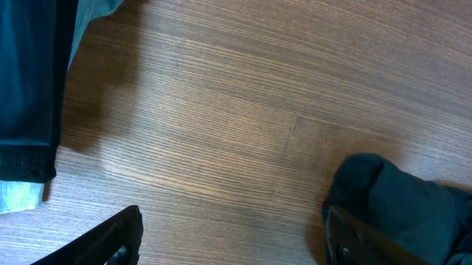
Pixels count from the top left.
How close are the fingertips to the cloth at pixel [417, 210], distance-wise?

Around 22.2cm to the cloth at pixel [417, 210].

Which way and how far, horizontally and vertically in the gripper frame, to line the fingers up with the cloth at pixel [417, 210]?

Shift 17.4cm to the right and 9.4cm down.

